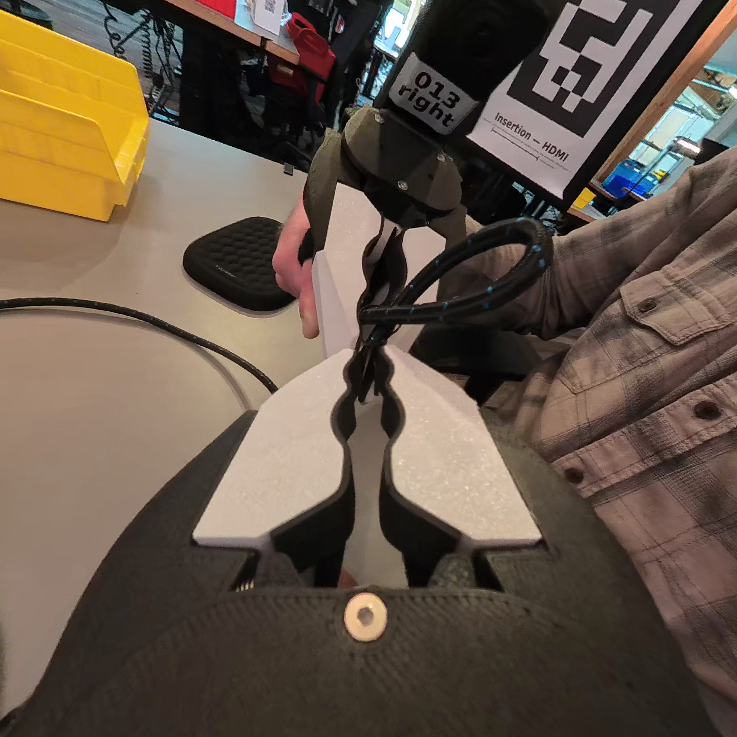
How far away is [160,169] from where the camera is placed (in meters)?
0.501

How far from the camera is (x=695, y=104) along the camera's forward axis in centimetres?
451.0

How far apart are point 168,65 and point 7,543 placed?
3603 mm

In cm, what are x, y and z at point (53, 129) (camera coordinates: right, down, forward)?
(-27.4, -20.6, 30.6)

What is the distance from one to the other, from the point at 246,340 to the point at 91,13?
16.083 feet

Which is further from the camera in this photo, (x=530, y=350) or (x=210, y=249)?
(x=530, y=350)

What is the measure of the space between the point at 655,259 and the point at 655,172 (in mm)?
5762

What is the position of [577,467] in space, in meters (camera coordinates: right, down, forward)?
(0.165, 0.078, 0.268)

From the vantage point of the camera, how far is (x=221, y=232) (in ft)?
1.385

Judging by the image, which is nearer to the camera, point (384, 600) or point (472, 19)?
point (384, 600)

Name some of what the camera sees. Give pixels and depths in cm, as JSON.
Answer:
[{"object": "yellow bin", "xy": [46, 123], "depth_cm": 30.2}]

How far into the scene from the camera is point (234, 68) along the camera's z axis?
2.137m

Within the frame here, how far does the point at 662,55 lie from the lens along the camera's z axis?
451 mm

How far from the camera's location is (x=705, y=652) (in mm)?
210

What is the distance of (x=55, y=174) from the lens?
1.093ft

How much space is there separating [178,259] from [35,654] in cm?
35.0

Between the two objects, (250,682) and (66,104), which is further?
(66,104)

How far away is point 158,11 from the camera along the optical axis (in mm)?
1261
